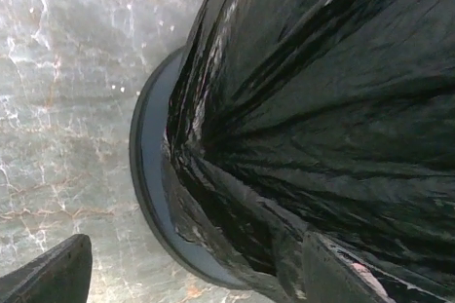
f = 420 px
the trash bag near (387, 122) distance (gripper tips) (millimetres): 81
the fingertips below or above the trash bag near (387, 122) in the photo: below
